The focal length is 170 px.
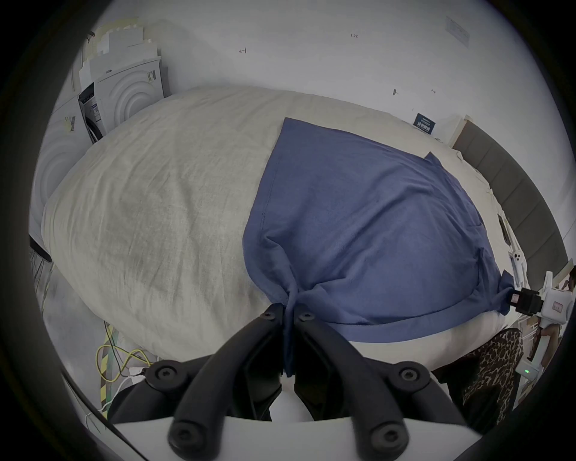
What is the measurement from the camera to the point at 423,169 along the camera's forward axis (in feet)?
1.23

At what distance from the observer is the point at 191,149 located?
11.46 inches

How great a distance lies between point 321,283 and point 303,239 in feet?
0.18

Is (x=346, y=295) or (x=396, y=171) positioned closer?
(x=346, y=295)

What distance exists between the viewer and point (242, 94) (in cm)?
61.5

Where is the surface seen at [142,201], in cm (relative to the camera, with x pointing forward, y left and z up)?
(20.6, 23.5, 4.8)

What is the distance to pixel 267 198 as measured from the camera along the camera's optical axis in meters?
0.23

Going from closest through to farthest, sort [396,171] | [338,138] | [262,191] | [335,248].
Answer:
[335,248]
[262,191]
[396,171]
[338,138]

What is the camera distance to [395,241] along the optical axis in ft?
0.70

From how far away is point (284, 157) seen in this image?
0.29 metres

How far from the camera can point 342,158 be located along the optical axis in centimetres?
31.9

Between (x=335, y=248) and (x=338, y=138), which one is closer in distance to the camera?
(x=335, y=248)

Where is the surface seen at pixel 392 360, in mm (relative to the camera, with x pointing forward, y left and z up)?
(129, -115, -143)

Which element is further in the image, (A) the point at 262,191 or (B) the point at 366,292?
(A) the point at 262,191

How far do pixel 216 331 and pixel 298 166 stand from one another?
26.9 centimetres

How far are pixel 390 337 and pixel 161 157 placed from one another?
0.49m

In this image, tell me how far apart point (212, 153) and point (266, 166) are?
11.7 cm

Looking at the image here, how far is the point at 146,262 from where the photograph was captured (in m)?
0.16

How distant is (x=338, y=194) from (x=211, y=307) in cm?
22.9

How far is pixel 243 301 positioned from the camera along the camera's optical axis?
0.15m

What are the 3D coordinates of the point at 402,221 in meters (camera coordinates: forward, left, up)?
(0.237, -0.186, 0.015)

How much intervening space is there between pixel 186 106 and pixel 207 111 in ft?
0.57

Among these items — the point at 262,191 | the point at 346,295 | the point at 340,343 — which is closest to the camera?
the point at 340,343
